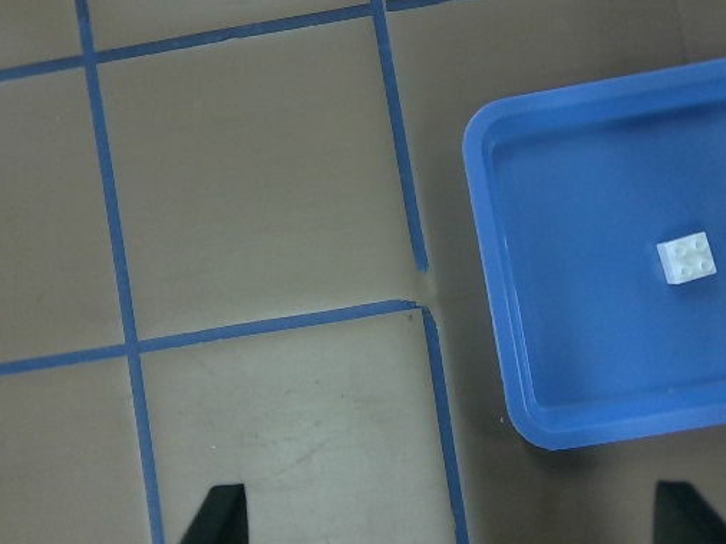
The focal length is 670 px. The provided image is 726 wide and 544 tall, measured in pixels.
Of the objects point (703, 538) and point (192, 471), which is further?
point (192, 471)

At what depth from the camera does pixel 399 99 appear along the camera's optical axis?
20.92 inches

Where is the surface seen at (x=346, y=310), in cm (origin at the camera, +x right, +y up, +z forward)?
(-1.3, -3.1, 53.5)

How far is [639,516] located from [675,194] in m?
0.25

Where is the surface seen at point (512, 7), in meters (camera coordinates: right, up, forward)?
(0.120, 0.212, 0.523)

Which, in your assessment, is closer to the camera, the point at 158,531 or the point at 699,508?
the point at 699,508

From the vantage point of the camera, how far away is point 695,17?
0.51 meters

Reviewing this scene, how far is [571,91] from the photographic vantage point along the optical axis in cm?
48.6

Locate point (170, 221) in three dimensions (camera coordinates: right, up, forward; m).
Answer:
(-0.156, 0.041, 0.548)

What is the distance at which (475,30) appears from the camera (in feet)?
1.73

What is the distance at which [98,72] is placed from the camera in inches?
21.78

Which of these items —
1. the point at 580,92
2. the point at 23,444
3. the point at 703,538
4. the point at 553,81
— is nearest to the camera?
the point at 703,538

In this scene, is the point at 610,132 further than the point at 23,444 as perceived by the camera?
No

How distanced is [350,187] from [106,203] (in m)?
0.20

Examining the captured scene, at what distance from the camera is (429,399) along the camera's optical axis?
52.9cm

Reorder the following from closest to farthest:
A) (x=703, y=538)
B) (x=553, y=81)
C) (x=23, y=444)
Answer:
(x=703, y=538)
(x=553, y=81)
(x=23, y=444)

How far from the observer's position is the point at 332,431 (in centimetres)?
53.6

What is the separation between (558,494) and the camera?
0.52 m

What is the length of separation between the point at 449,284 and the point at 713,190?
0.22 meters

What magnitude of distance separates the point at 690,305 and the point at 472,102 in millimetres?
235

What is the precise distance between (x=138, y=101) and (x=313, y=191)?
0.531 feet

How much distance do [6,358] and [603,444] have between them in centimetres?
48.3

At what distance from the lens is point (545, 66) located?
1.708 ft
